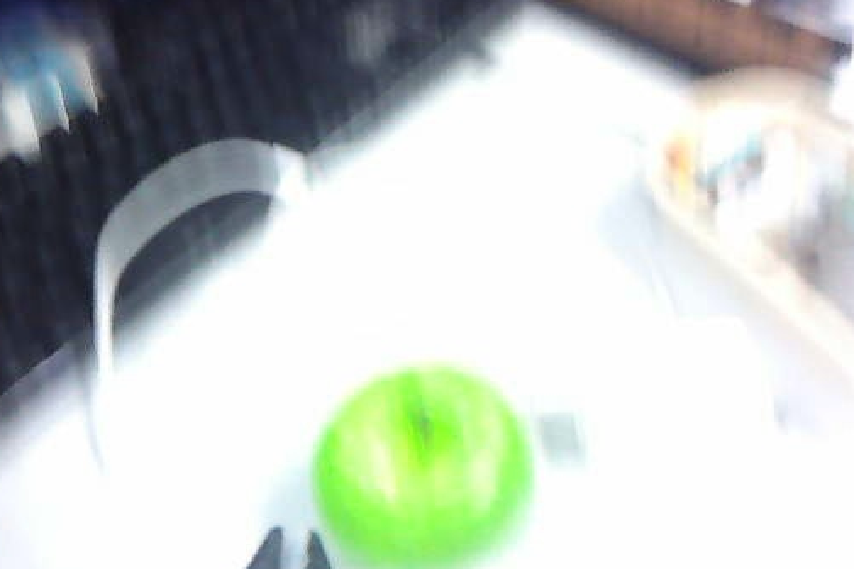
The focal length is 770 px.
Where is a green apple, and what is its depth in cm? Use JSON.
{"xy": [422, 469], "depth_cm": 24.0}
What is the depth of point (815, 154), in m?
0.356
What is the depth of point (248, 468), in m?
0.317
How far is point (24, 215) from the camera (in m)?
0.366
